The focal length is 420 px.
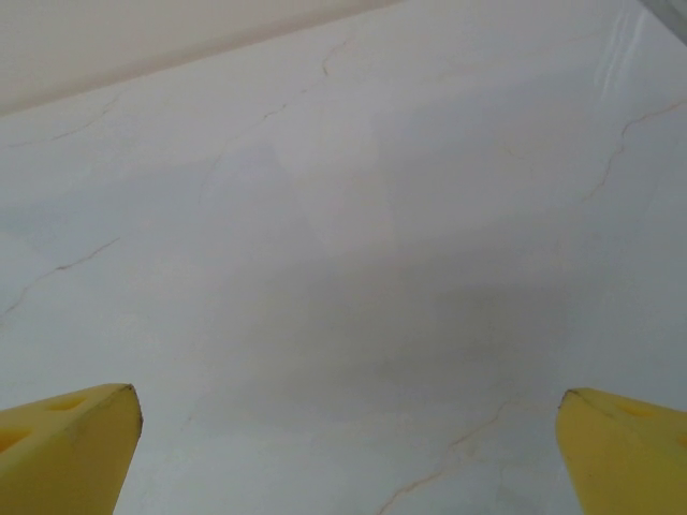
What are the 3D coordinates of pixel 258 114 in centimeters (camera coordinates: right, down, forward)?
(-6.8, -11.7, 34.3)

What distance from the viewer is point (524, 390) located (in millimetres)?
187

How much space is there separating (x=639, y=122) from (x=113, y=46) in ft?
1.455

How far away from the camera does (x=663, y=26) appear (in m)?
0.296

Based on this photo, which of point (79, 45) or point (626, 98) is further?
point (79, 45)

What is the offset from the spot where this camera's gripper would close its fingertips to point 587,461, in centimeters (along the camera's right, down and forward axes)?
(4.8, 0.7, -1.1)

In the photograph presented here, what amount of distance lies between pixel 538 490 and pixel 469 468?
0.027 meters

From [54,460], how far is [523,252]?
215 millimetres

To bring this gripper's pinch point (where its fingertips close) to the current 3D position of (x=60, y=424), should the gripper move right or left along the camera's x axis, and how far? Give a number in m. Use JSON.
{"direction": "left", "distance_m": 0.050}

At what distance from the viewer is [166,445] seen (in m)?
0.209

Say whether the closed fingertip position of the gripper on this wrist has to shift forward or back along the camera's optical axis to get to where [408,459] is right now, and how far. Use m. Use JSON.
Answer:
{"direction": "forward", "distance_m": 0.088}

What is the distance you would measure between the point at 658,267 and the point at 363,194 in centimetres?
16.2

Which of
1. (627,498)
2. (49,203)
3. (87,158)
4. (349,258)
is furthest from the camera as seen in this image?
(87,158)

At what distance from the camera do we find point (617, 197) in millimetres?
229

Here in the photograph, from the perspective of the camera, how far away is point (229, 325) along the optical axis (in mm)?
240

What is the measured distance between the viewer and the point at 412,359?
20.6cm

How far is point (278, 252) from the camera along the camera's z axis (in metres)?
0.261

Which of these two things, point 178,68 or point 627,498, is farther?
point 178,68

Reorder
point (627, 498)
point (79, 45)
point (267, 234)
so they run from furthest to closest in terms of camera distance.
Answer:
point (79, 45), point (267, 234), point (627, 498)

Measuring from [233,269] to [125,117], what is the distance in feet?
0.749

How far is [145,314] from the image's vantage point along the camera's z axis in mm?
258

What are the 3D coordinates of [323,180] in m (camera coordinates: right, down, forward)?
(-0.012, -0.052, 0.286)

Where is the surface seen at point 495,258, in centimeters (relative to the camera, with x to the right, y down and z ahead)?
(8.3, 0.0, 22.6)

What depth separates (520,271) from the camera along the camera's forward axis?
21.8 centimetres

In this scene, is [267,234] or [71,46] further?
[71,46]

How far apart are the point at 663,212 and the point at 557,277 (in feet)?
0.224

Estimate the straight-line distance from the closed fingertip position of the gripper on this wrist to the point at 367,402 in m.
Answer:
0.112
